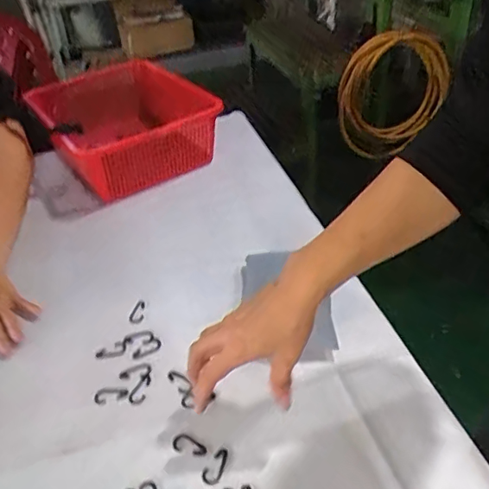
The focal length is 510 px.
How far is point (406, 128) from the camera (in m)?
1.52
